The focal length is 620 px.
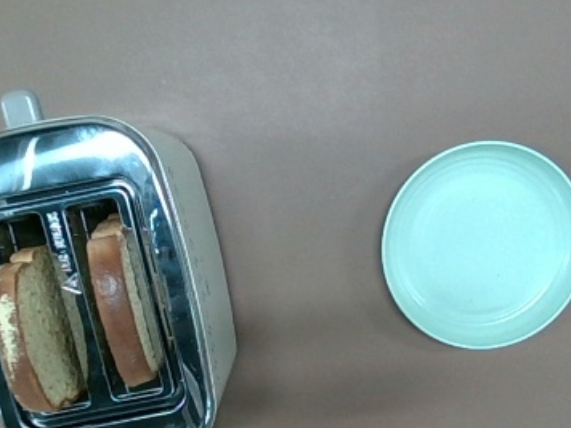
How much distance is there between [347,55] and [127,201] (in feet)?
0.89

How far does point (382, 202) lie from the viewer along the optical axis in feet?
1.97

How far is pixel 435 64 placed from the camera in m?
0.59

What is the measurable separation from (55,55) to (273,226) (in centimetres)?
25.2

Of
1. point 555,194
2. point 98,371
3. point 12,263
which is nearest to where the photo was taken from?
point 12,263

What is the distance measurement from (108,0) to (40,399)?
1.207 feet

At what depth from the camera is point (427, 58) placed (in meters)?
0.59

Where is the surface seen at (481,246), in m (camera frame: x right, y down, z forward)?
(0.191, 0.031, 0.595)

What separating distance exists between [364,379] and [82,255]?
1.031 ft

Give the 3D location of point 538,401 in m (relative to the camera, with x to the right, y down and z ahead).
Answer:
(0.261, 0.193, 0.610)

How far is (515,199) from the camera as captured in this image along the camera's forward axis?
59.0cm

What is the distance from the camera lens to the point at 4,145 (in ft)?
1.38

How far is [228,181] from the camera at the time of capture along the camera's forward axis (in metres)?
0.60

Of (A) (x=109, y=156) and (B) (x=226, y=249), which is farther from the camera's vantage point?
(B) (x=226, y=249)

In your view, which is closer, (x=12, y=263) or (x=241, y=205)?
(x=12, y=263)

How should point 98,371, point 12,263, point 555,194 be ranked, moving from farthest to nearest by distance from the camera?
1. point 555,194
2. point 98,371
3. point 12,263

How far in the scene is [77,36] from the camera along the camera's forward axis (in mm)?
594

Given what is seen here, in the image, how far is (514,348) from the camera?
60.7 centimetres

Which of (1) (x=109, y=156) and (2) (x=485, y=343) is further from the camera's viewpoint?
(2) (x=485, y=343)

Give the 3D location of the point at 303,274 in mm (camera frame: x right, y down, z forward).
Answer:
(18, 60, 606)

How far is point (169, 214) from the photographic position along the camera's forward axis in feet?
1.39

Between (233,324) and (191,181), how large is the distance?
0.520 feet

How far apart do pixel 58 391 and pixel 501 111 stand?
453mm
